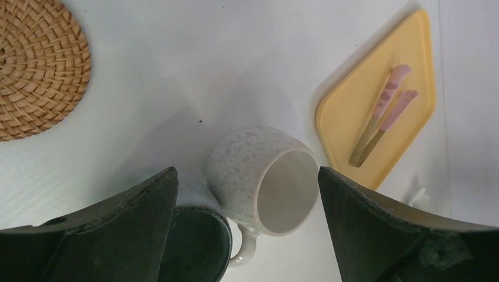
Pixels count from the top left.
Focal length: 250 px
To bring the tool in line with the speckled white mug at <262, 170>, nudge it right.
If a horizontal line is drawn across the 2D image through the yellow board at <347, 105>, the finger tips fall below it.
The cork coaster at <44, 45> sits 16 centimetres from the gripper's fingertips.
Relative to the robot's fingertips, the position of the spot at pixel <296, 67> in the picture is higher.
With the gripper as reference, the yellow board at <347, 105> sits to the right.
